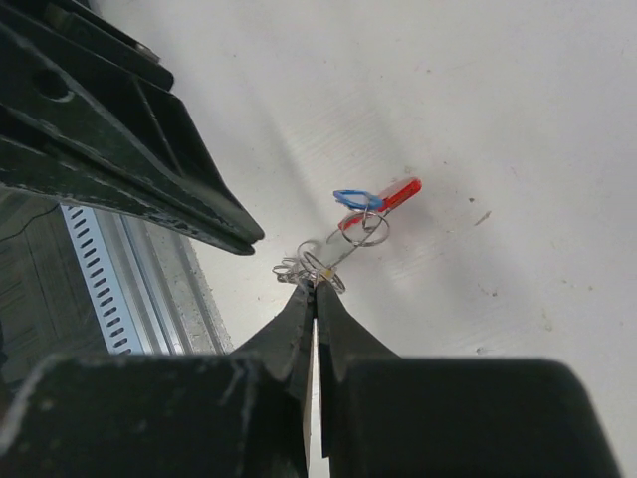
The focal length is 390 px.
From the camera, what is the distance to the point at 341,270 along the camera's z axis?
31.8 centimetres

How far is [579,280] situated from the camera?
270mm

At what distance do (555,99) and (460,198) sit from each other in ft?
0.33

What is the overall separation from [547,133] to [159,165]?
276 millimetres

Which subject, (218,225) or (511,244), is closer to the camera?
(218,225)

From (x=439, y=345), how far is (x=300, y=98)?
236mm

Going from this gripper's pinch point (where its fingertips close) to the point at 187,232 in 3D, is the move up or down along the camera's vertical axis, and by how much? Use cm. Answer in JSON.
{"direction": "up", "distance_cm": 2.1}

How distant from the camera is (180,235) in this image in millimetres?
367

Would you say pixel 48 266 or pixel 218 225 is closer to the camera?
pixel 218 225

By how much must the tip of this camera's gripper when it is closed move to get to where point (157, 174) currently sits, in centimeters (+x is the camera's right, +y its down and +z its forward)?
(-5.3, -4.0, -2.1)

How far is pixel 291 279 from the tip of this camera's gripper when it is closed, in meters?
0.18

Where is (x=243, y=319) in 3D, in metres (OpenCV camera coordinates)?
(-0.067, 0.068, 0.339)

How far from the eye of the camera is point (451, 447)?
1.16 inches

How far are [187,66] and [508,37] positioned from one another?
11.25 inches

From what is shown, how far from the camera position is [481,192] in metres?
0.29

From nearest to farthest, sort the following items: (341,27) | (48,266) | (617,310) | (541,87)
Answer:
(617,310)
(541,87)
(341,27)
(48,266)

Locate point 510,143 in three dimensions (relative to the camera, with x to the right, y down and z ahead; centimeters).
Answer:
(14.3, -7.4, 29.0)

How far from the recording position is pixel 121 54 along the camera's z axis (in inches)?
5.91

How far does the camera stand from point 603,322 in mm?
265

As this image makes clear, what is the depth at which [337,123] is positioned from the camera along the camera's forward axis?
12.93 inches

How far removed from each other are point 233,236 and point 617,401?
281mm

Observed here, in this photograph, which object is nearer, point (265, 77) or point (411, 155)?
point (411, 155)

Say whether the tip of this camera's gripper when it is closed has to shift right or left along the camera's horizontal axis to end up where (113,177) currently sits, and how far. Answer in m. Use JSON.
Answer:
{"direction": "left", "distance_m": 0.067}

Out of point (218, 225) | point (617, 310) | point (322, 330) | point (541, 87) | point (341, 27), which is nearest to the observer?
point (322, 330)

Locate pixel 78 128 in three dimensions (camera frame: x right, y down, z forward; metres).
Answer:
(-0.073, -0.034, 0.116)

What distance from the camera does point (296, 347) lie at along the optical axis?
8.2 centimetres

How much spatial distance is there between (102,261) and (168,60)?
212 millimetres
